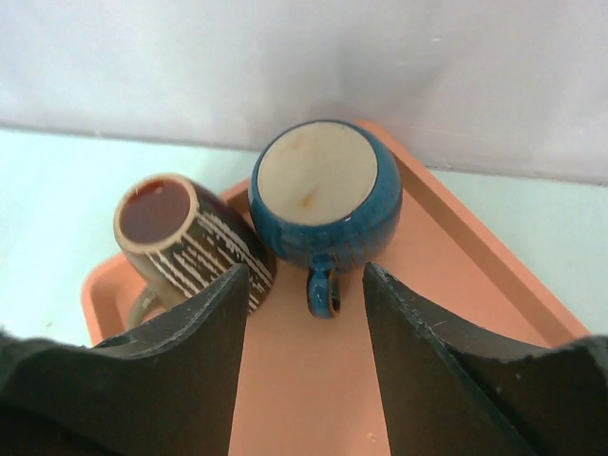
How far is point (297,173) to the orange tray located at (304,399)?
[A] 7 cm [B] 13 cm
B
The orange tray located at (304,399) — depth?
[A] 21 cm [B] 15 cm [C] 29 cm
A
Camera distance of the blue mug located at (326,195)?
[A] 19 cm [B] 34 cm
A
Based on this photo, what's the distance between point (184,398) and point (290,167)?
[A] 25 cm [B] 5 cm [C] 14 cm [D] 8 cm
C
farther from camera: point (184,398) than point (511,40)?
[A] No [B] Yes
A
